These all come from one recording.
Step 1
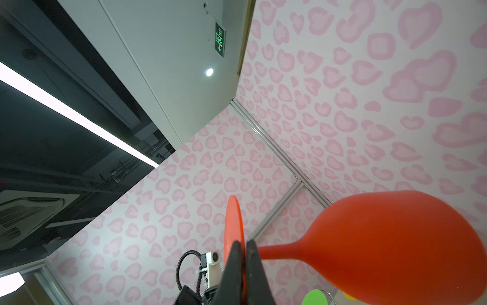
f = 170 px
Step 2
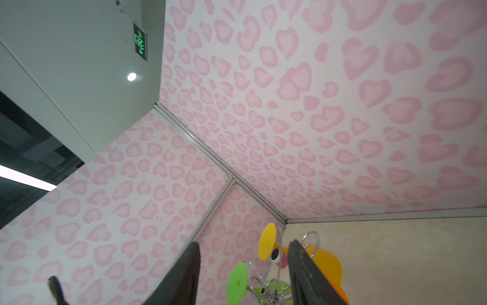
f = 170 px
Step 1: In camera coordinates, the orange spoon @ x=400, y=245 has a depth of 0.1m.
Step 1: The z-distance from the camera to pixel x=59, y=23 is 1.4m.
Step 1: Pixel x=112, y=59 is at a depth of 1.5m.
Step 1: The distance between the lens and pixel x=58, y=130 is 2.3m.
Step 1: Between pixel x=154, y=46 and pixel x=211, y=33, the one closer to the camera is pixel x=154, y=46.
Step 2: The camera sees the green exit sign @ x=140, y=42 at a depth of 1.7m.
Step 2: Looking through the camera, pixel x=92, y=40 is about 1.6m away.
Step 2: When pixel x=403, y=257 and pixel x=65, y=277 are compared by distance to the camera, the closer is pixel x=403, y=257.
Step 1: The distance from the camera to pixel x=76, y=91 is 2.1m.
